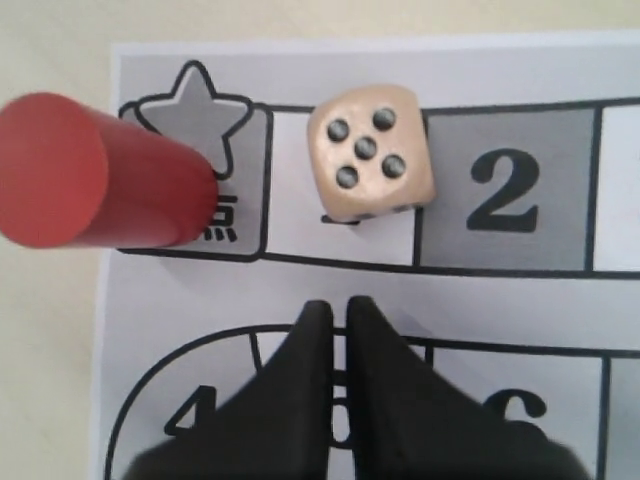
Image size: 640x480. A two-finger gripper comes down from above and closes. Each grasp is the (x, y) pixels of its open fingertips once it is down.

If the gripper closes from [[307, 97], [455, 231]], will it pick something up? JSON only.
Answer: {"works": true}

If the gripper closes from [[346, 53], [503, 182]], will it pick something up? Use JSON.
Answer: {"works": false, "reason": "slips"}

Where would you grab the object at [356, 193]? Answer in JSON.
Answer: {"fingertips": [[288, 179], [467, 142]]}

